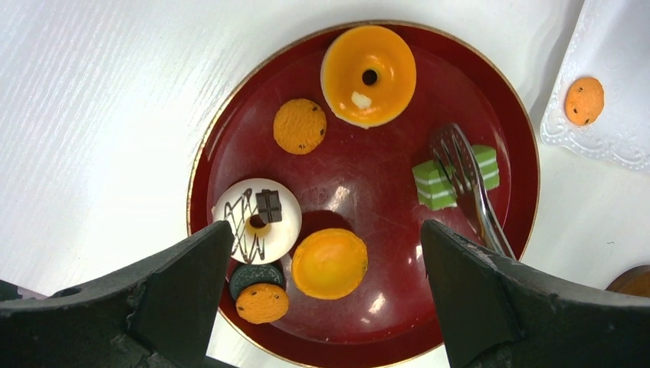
Q: Copying the photo's arrangement of the green striped cake and the white iced donut near 257,220 onto a shelf, which side would the white iced donut near 257,220 occupy, right or left?
A: left
Q: Spin the picture a full turn in its own plane. Which side of the white iced donut near 257,220 is the orange donut near 369,75 on then, right or left?
A: right
